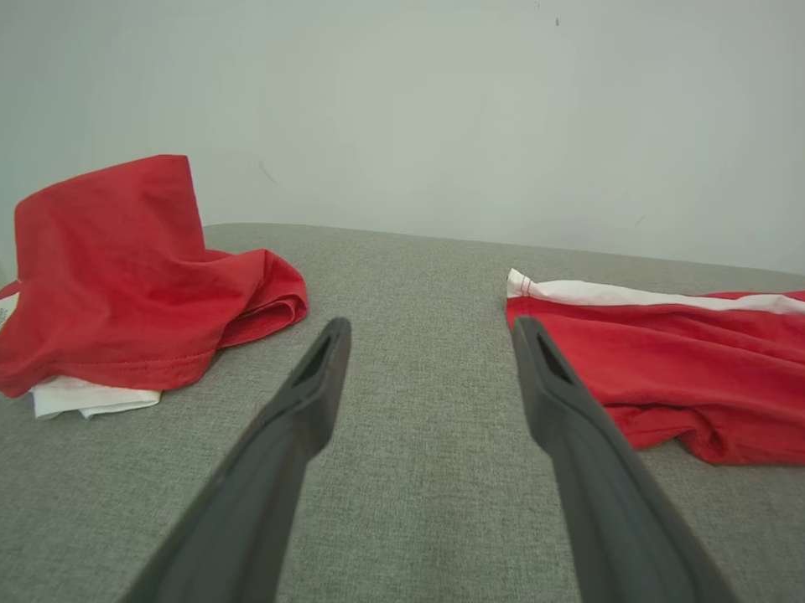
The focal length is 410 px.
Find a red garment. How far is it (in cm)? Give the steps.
Position in the image: (137, 300)
Edges: (139, 160), (149, 388)
Apparent size = sqrt((149 - 139)^2 + (388 - 160)^2) = 228 px
Actual size: about 12.6 cm
Distance = focal length * actual size / apparent size = 410 * 12.6 / 228 = 22.7 cm
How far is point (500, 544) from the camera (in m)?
0.164
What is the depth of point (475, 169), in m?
0.557
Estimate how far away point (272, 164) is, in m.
0.573
